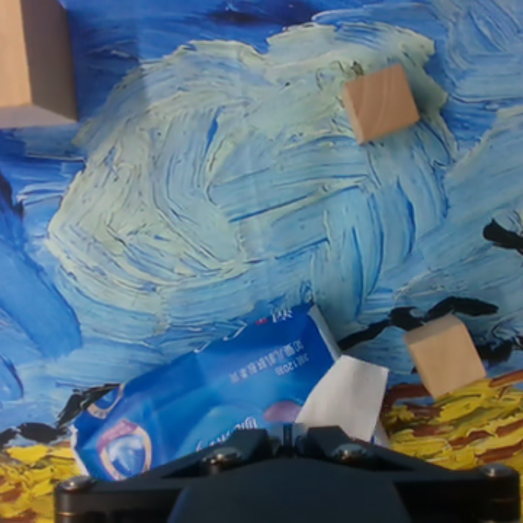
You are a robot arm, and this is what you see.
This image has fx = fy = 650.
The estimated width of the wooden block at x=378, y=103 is 31 mm.
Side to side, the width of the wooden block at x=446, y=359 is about 31 mm.
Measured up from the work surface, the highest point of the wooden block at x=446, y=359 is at 30 mm.
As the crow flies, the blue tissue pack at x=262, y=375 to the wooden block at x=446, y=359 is 94 mm.
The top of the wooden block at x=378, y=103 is 27 mm above the work surface.
